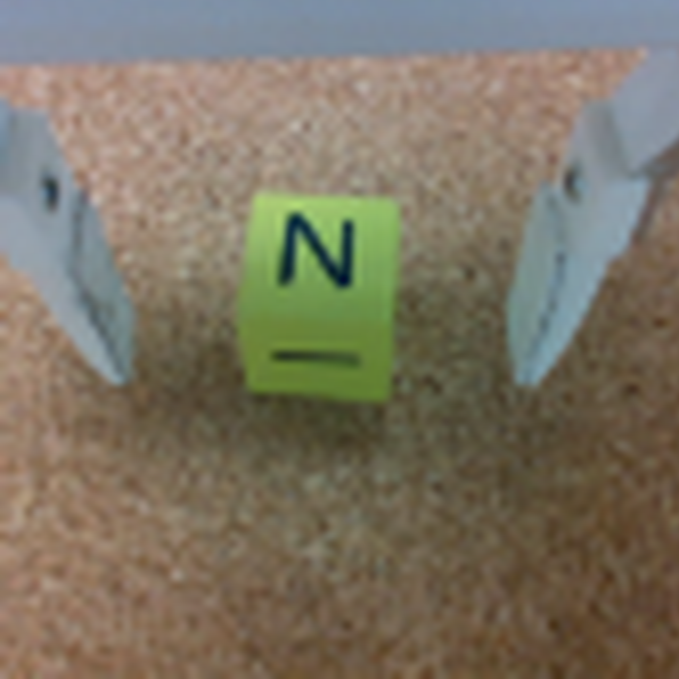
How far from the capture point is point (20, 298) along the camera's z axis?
22.4cm

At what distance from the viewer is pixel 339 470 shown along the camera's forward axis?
199 mm

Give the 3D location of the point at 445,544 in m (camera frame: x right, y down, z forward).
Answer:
(0.023, 0.045, 0.190)

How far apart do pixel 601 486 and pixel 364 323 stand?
7.1 centimetres

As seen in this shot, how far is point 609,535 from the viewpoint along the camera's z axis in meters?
0.191

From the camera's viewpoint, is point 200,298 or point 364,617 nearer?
point 364,617

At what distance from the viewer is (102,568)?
0.612ft

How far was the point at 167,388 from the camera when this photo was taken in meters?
0.211

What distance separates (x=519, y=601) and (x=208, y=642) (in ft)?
0.214

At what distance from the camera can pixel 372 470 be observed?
7.85 inches

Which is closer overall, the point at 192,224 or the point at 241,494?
the point at 241,494

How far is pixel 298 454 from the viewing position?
20.2cm

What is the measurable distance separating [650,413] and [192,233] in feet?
0.420

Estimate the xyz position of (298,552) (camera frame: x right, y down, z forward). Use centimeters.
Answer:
(-0.9, 4.7, 18.8)

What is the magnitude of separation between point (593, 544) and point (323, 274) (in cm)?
8.5

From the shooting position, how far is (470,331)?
0.723 ft

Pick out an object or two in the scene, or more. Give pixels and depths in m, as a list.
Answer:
- yellow block (323,298): 0.172 m
